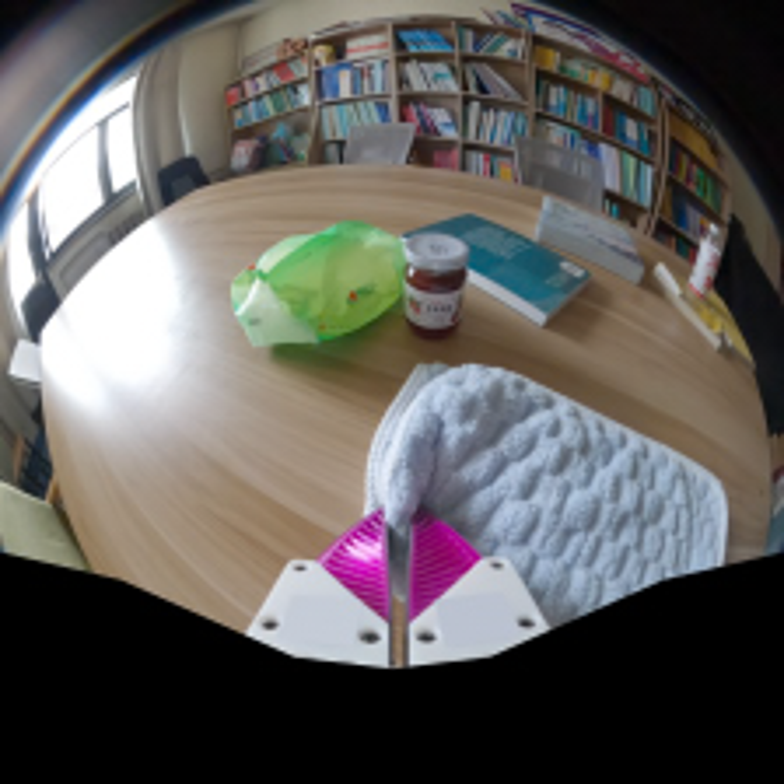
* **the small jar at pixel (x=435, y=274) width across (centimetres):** 4.9
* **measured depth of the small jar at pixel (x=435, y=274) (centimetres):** 24.0
